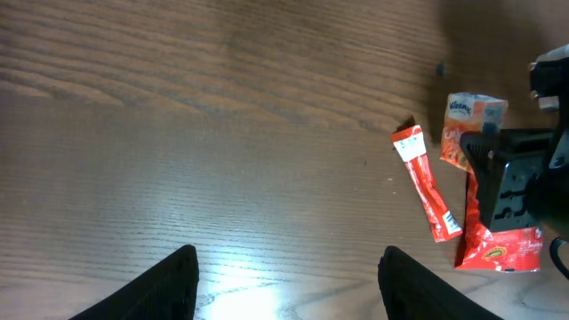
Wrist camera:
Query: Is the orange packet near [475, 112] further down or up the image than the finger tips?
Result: up
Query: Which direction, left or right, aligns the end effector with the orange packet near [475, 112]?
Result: right
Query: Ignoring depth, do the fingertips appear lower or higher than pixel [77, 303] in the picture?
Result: higher
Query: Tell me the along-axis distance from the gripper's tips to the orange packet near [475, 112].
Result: about 197 mm
